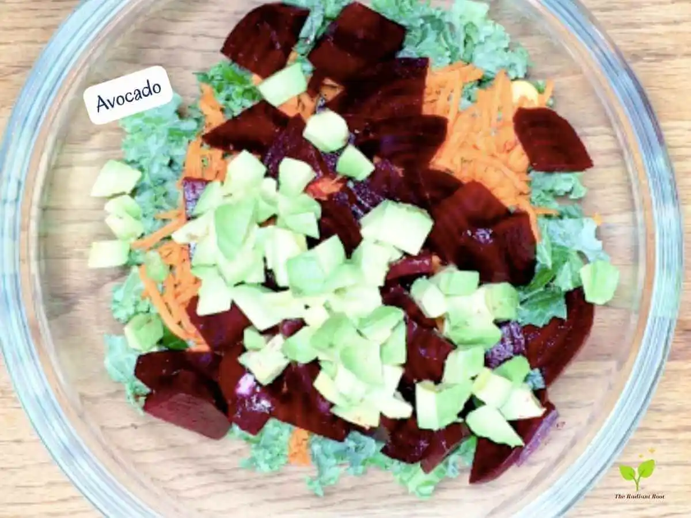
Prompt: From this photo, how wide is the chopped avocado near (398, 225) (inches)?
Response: 0.6in

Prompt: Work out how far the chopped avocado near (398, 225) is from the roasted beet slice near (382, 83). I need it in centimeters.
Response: 5.8cm

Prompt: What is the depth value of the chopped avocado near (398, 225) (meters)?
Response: 0.465m

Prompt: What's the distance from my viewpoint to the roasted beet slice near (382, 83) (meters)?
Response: 0.480m

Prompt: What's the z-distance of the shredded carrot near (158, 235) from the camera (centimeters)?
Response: 48.4cm

